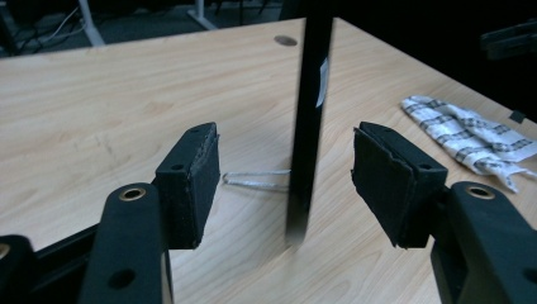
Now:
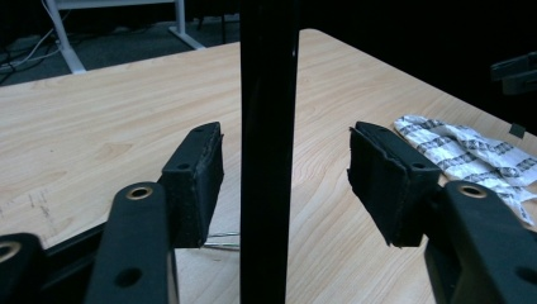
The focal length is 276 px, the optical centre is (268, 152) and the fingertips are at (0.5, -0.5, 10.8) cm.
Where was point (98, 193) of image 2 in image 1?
[148, 138]
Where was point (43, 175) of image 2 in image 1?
[105, 122]
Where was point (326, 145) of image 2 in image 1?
[338, 116]
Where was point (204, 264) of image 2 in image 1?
[235, 197]
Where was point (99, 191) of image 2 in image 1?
[149, 138]
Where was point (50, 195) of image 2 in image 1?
[111, 137]
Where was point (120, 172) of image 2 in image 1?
[165, 125]
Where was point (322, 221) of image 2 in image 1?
[333, 174]
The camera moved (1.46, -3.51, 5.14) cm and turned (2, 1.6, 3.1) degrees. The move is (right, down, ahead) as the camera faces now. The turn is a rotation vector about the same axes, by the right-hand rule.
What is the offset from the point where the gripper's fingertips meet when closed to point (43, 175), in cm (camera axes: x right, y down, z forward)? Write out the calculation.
In image 1: (105, 122)
Lens distortion: small
Corrected for the turn = (105, 122) rotated by (-2, -1.6, -3.1) degrees = (94, 140)
Parallax in x = 94 - 43 = 51 px
Pixels from centre = 94 - 268 = -174 px
Depth = (focal length * move right - pixels from centre * move ahead) / parallax = (276 * 1.46 - (-174) * 5.14) / 51 = (402.96 - (-894.36)) / 51 = 1297.32 / 51 = 25.4 cm
Right of the camera ≈ -20.9 cm
Down from the camera ≈ 2.2 cm
From the fingertips = (right, down, depth) - fingertips = (-20.9, 2.2, 25.4) - (0.5, -0.5, 10.8) = (-21.4, 2.7, 14.6) cm
Between the fingers? no
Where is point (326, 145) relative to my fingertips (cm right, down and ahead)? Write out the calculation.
In image 1: (338, 116)
Lens distortion: small
Corrected for the turn = (338, 116) rotated by (-2, -1.6, -3.1) degrees = (328, 122)
Parallax in y = 122 - 145 = -23 px
Pixels from centre = 122 - 152 = -30 px
Depth = (focal length * move down - pixels from centre * move ahead) / parallax = (276 * (-3.51) - (-30) * 5.14) / (-23) = (-968.76 - (-154.2)) / (-23) = -814.56 / (-23) = 35.4 cm
Right of the camera = (x - centre x) * depth / focal length = (326 - 268) * 35.4 / 276 = 7.4 cm
Down from the camera = (y - centre y) * depth / focal length = (145 - 152) * 35.4 / 276 = -0.9 cm
From the fingertips = (right, down, depth) - fingertips = (7.4, -0.9, 35.4) - (0.5, -0.5, 10.8) = (6.9, -0.4, 24.6) cm
Between the fingers? no
